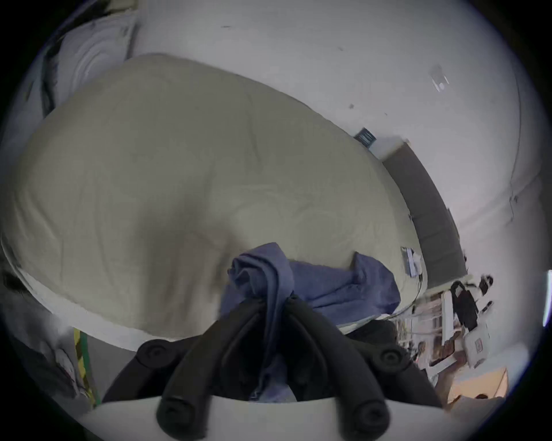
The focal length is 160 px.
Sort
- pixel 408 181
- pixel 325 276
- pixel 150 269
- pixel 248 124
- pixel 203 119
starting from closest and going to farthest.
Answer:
1. pixel 150 269
2. pixel 325 276
3. pixel 203 119
4. pixel 248 124
5. pixel 408 181

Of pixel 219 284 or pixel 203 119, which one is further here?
pixel 203 119

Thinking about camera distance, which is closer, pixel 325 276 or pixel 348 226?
pixel 325 276

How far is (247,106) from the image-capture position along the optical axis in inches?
19.81

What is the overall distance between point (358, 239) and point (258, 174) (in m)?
0.37

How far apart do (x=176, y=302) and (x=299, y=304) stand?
0.21m

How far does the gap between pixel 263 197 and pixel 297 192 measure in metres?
0.10

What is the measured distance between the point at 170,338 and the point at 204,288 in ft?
0.33

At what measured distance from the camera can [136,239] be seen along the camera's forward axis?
0.643 ft

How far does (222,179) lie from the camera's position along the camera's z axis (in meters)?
0.32

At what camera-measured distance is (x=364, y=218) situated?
1.819 feet

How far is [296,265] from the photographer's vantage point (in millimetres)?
305

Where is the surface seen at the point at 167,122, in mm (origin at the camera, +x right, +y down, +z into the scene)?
(-276, -250, 302)

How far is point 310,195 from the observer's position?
44.3cm

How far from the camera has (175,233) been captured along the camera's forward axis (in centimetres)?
23.4

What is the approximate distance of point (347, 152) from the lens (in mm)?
783

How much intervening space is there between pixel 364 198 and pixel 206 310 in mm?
684

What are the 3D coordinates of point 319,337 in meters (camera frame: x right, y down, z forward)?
(0.018, 0.050, 0.057)

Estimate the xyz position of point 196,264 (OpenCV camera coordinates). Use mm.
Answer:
(-126, 69, 233)

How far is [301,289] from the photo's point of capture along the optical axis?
27.8 centimetres

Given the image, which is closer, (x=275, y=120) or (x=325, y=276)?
(x=325, y=276)

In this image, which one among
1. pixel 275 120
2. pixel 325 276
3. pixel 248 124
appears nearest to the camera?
pixel 325 276

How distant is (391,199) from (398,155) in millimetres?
559
